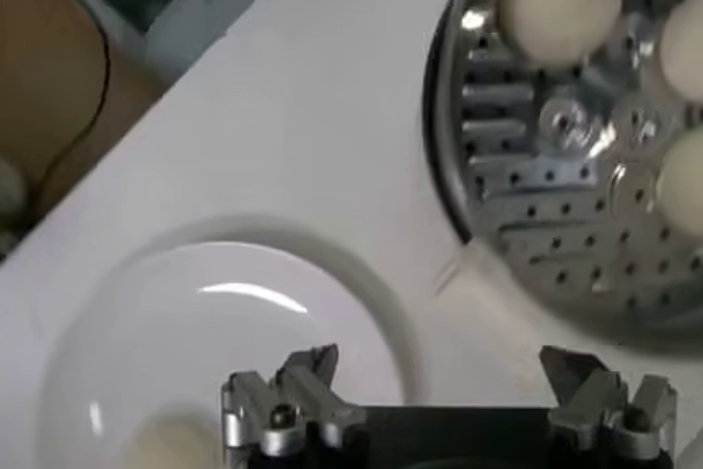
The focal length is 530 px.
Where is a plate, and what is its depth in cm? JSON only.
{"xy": [205, 311], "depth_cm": 47.1}
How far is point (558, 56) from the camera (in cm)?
35.0
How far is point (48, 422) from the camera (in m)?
0.450
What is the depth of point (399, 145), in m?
0.498
